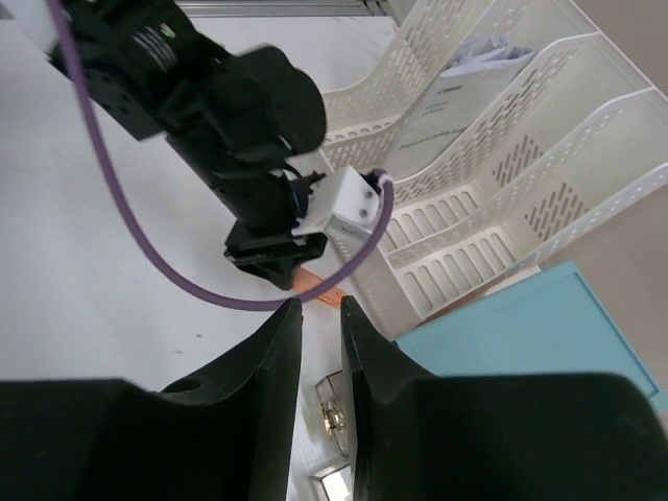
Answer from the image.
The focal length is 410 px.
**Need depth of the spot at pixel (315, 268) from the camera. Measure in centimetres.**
Approximately 52.7 centimetres

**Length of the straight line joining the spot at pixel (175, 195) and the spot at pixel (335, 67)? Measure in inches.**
Approximately 14.6 inches

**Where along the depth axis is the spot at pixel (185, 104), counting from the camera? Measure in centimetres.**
Approximately 26.8 centimetres

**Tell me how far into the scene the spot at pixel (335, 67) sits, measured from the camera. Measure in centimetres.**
Approximately 71.3 centimetres

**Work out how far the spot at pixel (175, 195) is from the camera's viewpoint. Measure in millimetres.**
Approximately 527 millimetres

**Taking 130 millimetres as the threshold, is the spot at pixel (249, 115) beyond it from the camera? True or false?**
True

